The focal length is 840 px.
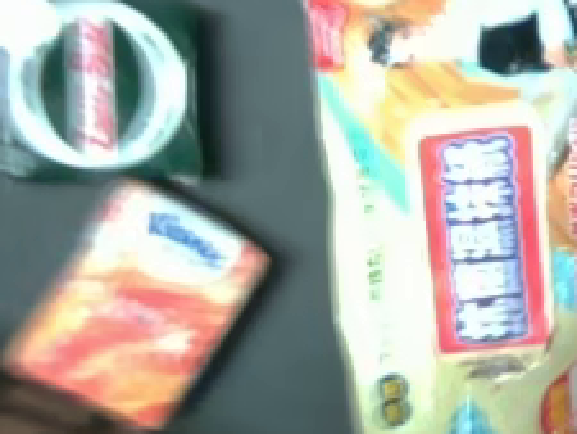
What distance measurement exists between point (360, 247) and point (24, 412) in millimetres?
123

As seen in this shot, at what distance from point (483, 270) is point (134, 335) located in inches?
4.87

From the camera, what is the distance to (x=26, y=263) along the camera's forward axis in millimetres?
322

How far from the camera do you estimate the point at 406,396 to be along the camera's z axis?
31.4cm

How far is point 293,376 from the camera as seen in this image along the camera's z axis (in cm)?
33.9

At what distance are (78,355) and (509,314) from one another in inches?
5.91

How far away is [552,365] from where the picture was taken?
297mm

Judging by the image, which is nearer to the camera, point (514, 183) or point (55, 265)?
point (514, 183)

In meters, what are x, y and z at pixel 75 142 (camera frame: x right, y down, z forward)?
(-0.068, -0.025, 0.297)

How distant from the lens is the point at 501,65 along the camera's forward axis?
287 mm

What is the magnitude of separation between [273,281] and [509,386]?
100mm

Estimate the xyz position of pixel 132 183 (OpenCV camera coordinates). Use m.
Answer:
(-0.051, -0.012, 0.305)

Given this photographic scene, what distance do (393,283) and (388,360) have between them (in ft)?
0.097

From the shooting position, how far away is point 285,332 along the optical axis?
1.106 ft

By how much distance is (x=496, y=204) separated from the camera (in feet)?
0.971

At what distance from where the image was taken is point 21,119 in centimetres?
29.5

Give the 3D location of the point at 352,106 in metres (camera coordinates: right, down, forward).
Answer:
(0.024, -0.040, 0.304)

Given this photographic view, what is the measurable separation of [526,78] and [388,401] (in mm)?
131

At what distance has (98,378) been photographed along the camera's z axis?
306 mm
